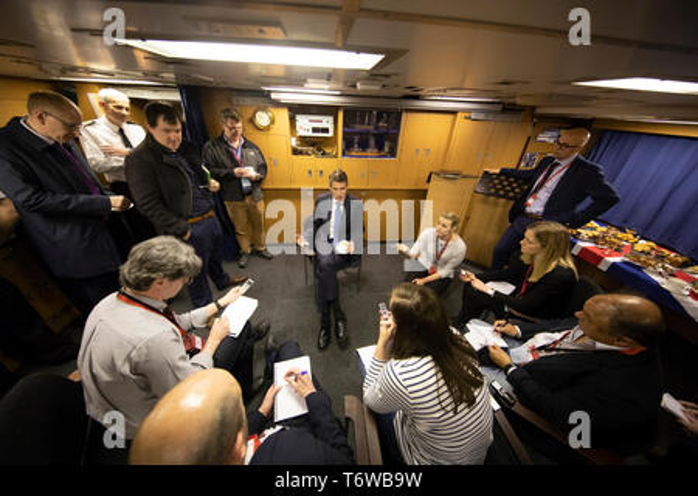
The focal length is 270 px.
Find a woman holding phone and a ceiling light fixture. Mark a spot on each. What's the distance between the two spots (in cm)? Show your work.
Woman holding phone: at (427, 385), depth ≈ 101.5 cm
Ceiling light fixture: at (256, 55), depth ≈ 123.5 cm
Gap across the image ≈ 158.2 cm
Depth gap = 123.5 - 101.5 = 22.0 cm
Distance = sqrt(gap across the image^2 + depth gap^2) = sqrt(158.2^2 + 22.0^2) = 159.7 cm
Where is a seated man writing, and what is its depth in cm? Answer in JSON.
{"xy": [154, 338], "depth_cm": 103.2}
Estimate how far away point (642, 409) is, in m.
1.056
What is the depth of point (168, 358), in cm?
105.8
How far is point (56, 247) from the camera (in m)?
1.680
